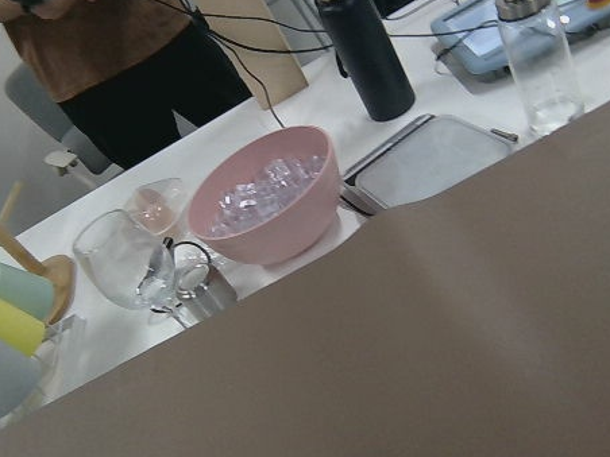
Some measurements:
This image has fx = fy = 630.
Operator: Can you tell me whether point <489, 399> or point <300, 250> is closer to the camera?
Robot: Point <489, 399>
Operator: Can you tell me whether point <602, 456> or point <153, 113> is closer to the camera?
Robot: Point <602, 456>
Operator: Can you tell me whether point <583, 314> or point <31, 31> is closer to the camera?
Robot: Point <583, 314>
Operator: the depth at point <207, 285>, in millimetres?
Robot: 718 mm
Operator: how far is it point <300, 250> to point <207, 285>
[millimetres]
Robot: 114 mm
Operator: From point <583, 314>, how far is point <31, 31>, in millimetres?
Robot: 1301 mm
